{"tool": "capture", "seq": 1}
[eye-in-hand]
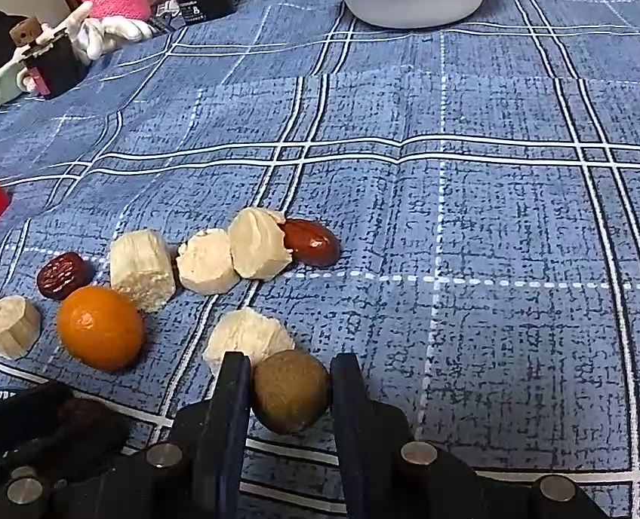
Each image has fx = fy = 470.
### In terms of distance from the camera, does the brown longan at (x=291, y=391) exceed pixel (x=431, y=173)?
No

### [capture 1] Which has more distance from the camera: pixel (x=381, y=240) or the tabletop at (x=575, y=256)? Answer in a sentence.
The farther one is pixel (x=381, y=240).

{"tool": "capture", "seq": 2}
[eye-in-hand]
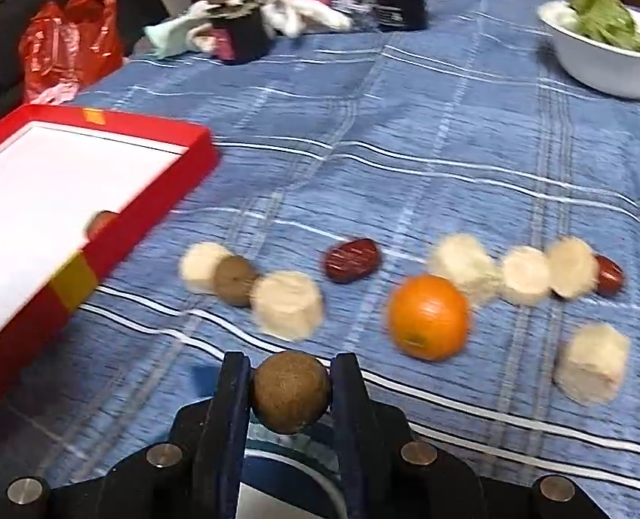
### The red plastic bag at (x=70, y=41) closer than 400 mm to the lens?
No

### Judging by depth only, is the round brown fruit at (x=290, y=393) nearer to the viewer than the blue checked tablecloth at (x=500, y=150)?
Yes

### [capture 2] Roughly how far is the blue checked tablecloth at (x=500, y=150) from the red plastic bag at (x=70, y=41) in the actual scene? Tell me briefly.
Straight line: 928 mm.

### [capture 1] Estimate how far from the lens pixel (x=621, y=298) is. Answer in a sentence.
It's roughly 143 mm from the lens.

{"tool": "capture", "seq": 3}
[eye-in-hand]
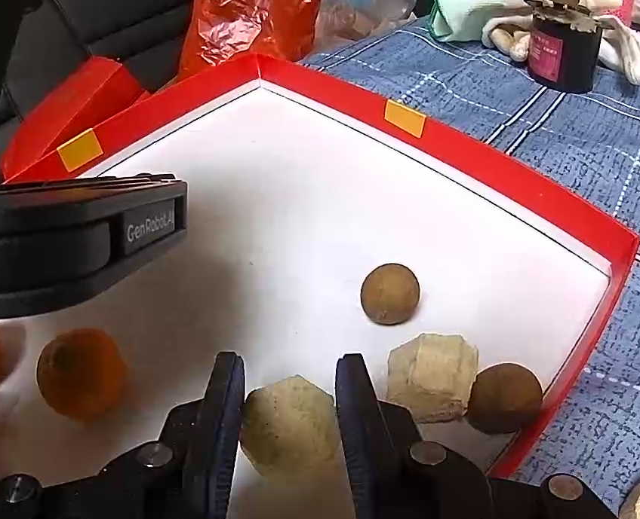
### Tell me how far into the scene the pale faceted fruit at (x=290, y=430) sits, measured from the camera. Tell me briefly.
Maybe 121 mm.

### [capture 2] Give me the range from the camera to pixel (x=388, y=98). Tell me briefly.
Close to 339 mm.

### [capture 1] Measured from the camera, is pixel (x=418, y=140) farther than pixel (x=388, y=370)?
Yes

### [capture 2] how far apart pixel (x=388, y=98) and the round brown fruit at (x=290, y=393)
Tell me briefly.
approx 282 mm

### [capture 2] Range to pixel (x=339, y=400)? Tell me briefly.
Roughly 103 mm.

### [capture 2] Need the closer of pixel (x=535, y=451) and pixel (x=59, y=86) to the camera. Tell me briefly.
Pixel (x=535, y=451).

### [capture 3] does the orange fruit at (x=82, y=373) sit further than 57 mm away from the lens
Yes

